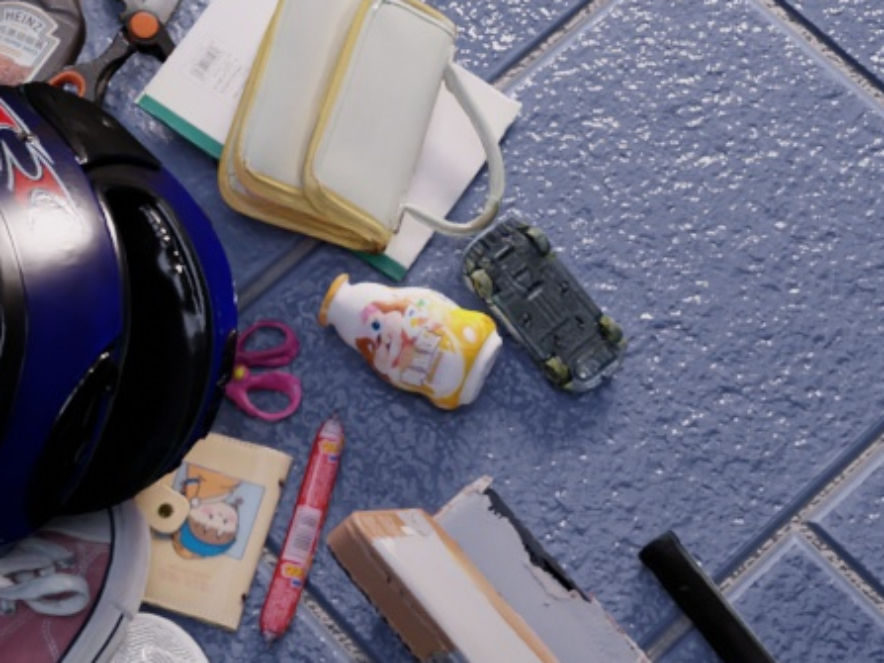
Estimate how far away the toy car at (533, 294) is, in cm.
113.3
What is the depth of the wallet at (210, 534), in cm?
111.1
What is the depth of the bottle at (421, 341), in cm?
111.9
